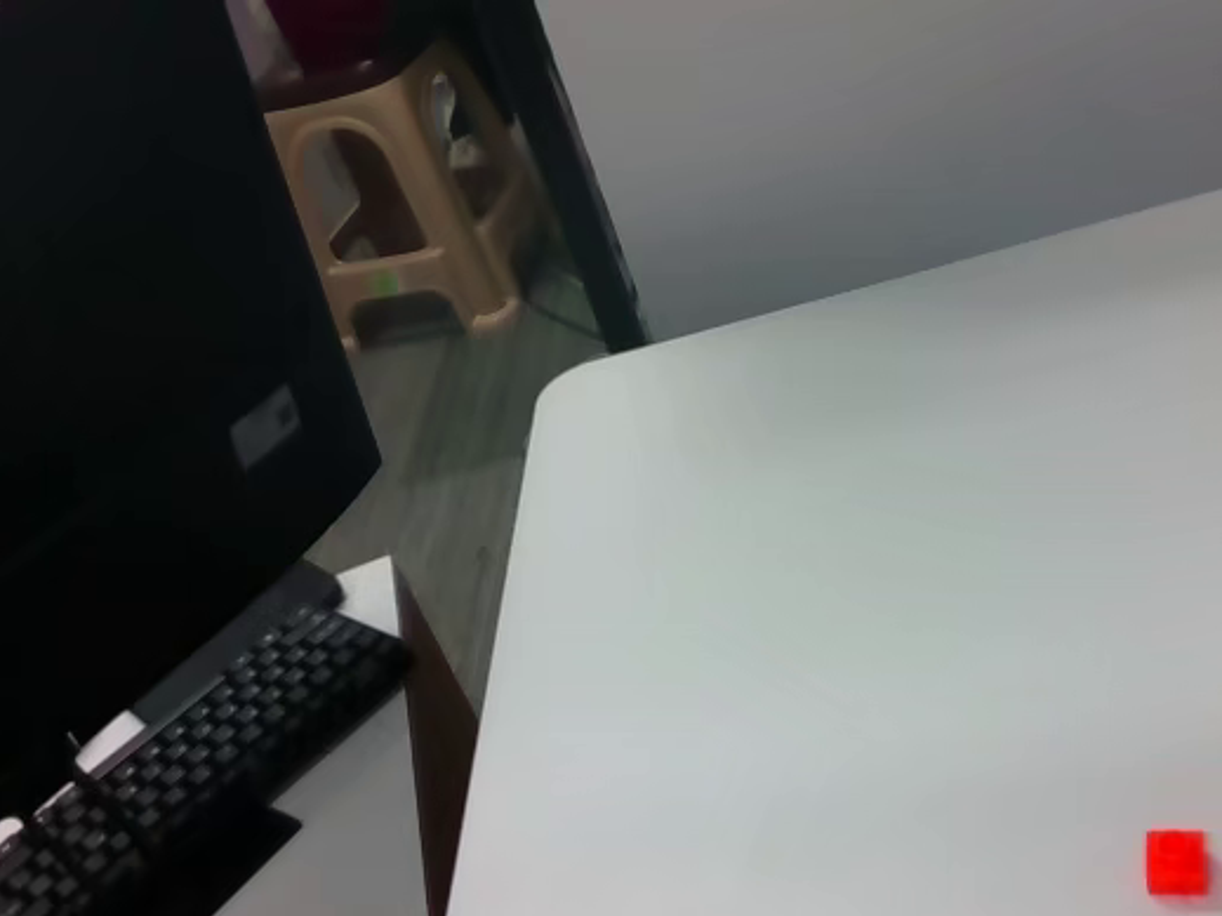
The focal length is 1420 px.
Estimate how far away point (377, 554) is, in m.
2.03
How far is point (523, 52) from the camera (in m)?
1.11
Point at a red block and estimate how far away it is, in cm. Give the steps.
Location: (1176, 865)
Opposite edges: (1178, 830), (1178, 898)
Span in pixels = 898 - 830 = 68 px
True span ≈ 1.9 cm
Depth = focal length · true span / span in pixels = 1420 · 1.9 / 68 = 39.7 cm
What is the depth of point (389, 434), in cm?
229.3
